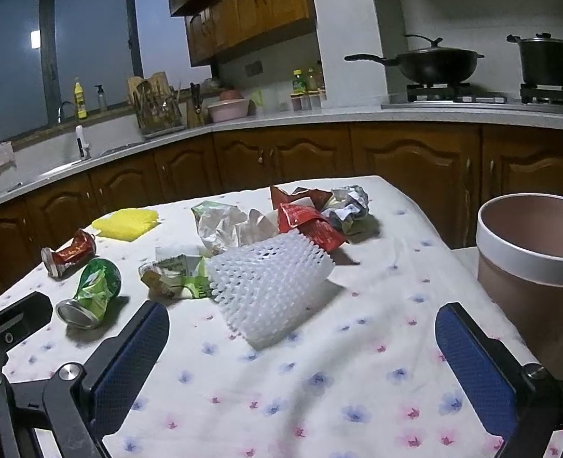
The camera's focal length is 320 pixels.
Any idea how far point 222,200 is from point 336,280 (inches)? 16.1 inches.
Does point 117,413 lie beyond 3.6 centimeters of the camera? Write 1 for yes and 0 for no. 1
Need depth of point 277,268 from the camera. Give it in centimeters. 28.3 centimeters.
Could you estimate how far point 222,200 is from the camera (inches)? 26.4 inches.
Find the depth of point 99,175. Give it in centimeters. 135.2 centimeters.
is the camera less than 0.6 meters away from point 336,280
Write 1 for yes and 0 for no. 1
